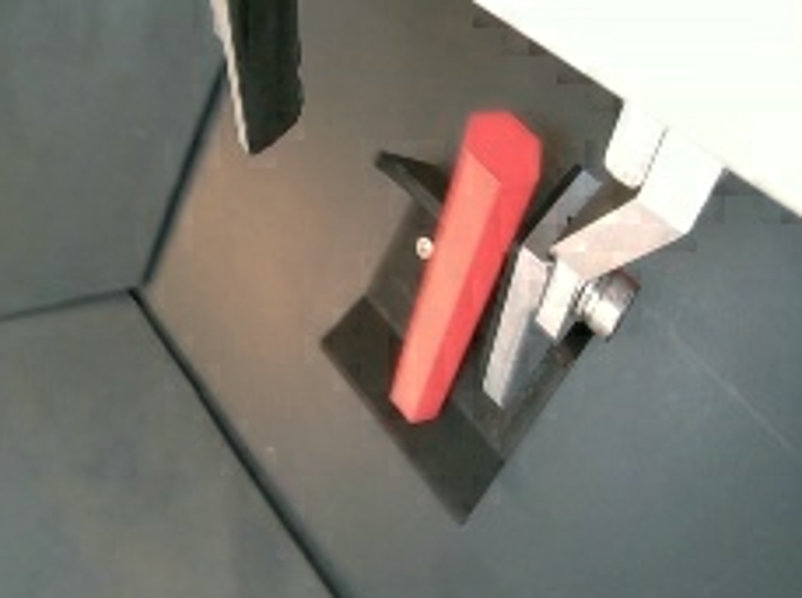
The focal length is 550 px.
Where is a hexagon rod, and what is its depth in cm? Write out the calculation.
Location: (453, 267)
Endpoints: (423, 422), (512, 116)
Apparent span = sqrt((512 - 423)^2 + (422 - 116)^2) = 319 px
True span ≈ 15.1 cm
Distance = focal length * true span / apparent span = 550 * 15.1 / 319 = 26.0 cm
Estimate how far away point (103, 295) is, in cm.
47.9
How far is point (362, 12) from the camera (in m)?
0.35
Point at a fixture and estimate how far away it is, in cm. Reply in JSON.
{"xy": [443, 414], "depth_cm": 33.4}
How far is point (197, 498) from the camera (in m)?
0.42
